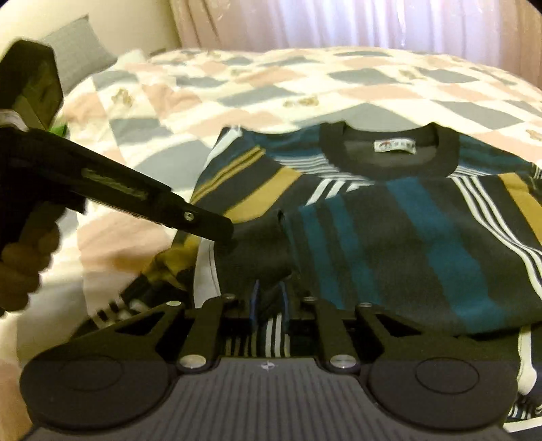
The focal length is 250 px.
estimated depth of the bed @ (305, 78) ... 50 centimetres
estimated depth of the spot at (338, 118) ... 34 centimetres
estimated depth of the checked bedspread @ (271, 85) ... 50 centimetres
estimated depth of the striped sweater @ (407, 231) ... 16 centimetres
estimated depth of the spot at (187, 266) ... 20 centimetres
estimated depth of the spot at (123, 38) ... 101 centimetres
